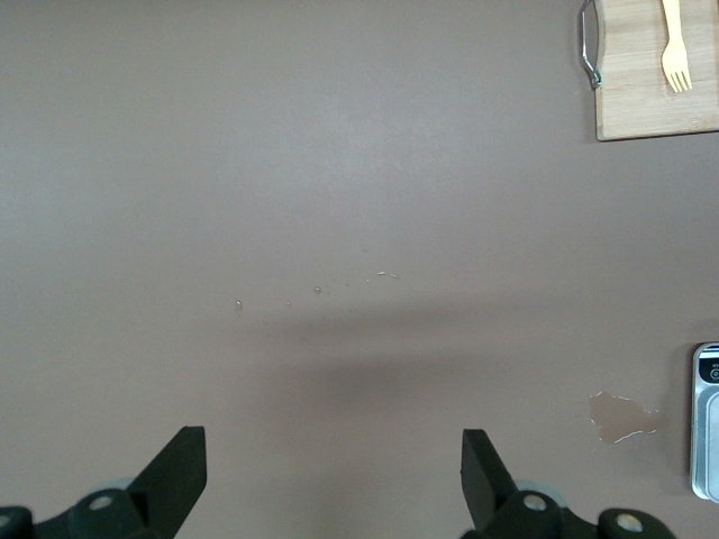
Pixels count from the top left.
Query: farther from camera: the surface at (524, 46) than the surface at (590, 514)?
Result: No.
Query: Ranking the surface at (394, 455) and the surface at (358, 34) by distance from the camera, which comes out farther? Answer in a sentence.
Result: The surface at (394, 455) is farther.
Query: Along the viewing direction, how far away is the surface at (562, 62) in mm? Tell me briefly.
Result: Estimated at 498 mm.
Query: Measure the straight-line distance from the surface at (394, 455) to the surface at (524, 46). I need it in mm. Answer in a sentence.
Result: It's about 530 mm.
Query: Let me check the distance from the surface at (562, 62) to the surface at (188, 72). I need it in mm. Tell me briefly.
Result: approx 439 mm
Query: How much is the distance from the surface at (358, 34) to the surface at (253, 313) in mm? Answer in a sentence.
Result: It comes to 361 mm.
